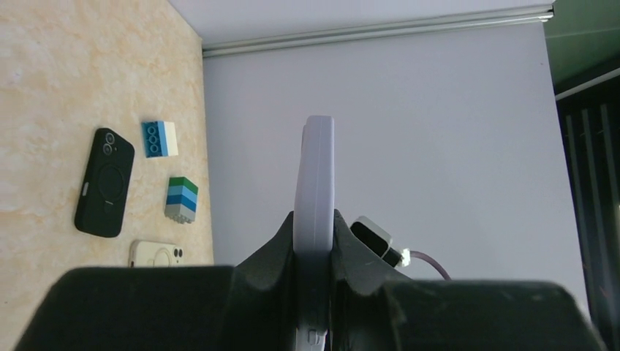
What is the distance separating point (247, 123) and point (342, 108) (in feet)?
0.886

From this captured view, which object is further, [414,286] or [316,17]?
[316,17]

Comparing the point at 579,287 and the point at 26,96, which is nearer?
the point at 26,96

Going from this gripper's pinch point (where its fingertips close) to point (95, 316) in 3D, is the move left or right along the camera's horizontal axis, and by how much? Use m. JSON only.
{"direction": "left", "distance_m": 0.022}

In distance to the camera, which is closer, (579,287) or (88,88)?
(88,88)

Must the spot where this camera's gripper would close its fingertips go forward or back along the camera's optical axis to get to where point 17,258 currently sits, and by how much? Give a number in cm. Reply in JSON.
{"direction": "forward", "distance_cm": 17.6}

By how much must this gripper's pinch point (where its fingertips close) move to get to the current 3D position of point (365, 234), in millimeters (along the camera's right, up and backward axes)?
(49, -38, -157)

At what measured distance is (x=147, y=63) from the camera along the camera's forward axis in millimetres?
589

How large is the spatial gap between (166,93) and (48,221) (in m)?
0.362

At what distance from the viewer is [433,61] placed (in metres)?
0.865

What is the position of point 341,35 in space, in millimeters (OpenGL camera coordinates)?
(74, 387, -869)

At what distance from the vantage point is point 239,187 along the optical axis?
34.61 inches

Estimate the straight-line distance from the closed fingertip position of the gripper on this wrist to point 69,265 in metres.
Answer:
0.394

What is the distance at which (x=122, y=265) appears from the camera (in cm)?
47.6

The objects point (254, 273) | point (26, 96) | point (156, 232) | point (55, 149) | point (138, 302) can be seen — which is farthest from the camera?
point (156, 232)

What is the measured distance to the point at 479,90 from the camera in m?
0.847

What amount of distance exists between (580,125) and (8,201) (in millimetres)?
2907

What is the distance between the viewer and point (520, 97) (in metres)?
0.837

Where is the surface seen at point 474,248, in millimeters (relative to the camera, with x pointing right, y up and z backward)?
(415, -189, -816)

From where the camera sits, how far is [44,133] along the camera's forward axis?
367 mm

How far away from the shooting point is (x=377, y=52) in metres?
0.880

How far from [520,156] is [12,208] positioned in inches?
39.12

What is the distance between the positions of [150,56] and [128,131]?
17.7cm

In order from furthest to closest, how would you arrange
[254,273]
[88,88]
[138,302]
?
1. [88,88]
2. [254,273]
3. [138,302]

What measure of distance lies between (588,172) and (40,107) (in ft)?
9.632

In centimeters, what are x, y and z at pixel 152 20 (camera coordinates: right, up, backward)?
(-32.2, 30.7, -61.8)

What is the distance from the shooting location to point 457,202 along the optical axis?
0.828 meters
